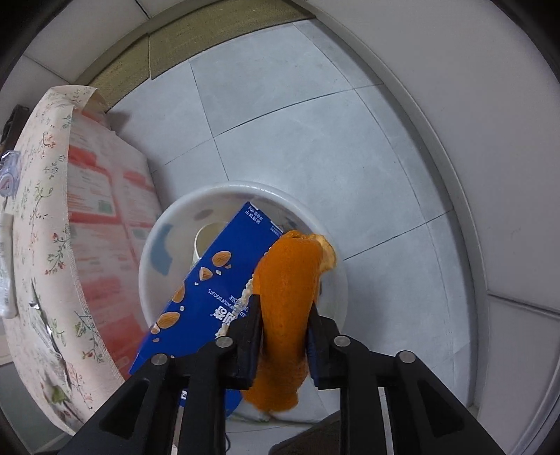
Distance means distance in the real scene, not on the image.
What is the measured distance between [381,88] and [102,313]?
0.562 m

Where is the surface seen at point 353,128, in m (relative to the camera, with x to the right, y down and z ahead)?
(0.128, -0.207, 0.326)

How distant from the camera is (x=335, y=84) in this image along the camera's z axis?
0.328 meters

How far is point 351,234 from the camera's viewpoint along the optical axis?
327 mm

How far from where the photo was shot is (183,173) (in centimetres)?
35.3

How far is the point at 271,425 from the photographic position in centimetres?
34.2

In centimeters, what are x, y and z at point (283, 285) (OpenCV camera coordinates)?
(0.1, 1.8, 9.7)

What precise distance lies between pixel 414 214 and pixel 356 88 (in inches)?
10.67

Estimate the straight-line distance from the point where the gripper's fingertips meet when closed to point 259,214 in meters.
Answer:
0.092

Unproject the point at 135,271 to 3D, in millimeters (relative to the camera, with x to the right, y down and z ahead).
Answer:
(-175, 30, 217)

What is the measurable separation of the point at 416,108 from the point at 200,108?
15.70 inches

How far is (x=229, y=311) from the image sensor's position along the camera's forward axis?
15.4cm

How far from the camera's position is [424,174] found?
1.030 feet

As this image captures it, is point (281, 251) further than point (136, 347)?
No

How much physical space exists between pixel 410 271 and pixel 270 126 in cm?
34.8

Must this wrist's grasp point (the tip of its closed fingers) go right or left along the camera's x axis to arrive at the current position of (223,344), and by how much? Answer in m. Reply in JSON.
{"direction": "left", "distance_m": 0.024}

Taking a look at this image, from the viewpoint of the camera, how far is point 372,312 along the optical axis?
32.3cm

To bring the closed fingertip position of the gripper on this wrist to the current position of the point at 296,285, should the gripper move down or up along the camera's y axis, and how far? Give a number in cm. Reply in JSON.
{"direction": "up", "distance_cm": 1.9}

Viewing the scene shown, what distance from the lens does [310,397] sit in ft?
1.093

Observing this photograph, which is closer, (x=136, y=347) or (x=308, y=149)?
(x=136, y=347)

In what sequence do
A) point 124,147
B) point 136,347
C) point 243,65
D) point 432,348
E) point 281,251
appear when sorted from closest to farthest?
point 281,251 → point 136,347 → point 124,147 → point 432,348 → point 243,65

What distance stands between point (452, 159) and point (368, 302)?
0.861ft

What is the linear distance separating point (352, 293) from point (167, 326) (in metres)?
0.279

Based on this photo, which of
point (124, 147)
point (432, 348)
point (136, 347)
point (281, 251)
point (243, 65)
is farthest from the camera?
point (243, 65)

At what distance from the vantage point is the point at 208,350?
71mm

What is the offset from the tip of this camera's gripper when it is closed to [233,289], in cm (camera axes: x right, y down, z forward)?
(-3.8, -0.3, 3.1)

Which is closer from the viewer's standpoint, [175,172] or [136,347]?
[136,347]
